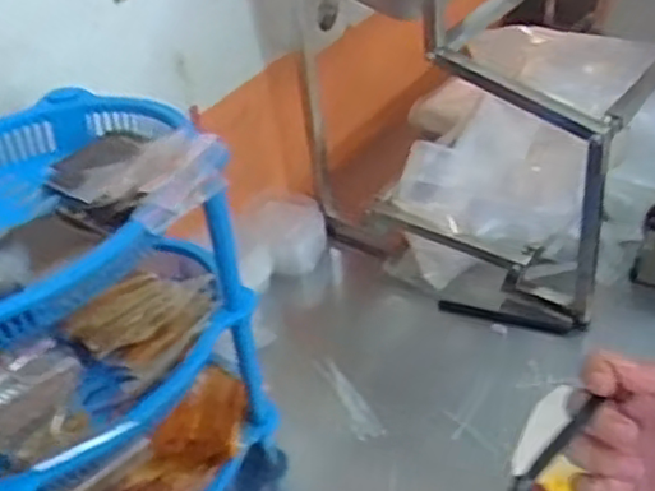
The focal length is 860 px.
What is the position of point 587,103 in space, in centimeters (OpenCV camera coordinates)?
(28.1, -15.3, 91.7)

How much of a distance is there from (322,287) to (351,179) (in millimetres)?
256

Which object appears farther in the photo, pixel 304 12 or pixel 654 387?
pixel 304 12

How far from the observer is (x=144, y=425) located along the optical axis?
60.4 cm

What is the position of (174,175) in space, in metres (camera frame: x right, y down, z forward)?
(-0.100, -0.046, 0.565)

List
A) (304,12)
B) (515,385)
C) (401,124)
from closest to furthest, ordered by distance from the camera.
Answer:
(515,385) < (304,12) < (401,124)

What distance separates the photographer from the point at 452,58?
0.786 m

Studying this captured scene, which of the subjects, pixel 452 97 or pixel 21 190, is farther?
pixel 452 97

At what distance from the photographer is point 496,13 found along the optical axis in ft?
3.139

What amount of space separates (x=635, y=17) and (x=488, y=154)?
235mm

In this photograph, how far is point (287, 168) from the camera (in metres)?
1.000

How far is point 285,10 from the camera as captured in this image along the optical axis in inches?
37.13

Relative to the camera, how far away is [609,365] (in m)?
0.400

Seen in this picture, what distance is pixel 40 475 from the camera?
58.0 cm

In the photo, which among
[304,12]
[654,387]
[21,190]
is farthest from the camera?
[304,12]

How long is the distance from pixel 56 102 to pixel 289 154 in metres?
0.357

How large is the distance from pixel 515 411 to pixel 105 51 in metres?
0.490

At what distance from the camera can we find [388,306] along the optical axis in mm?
1007

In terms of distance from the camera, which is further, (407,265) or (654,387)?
(407,265)

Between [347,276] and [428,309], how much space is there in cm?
10.3

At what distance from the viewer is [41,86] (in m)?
0.710

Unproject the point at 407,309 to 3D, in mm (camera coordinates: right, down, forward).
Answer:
(95, 75, 1010)

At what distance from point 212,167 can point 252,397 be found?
257 millimetres
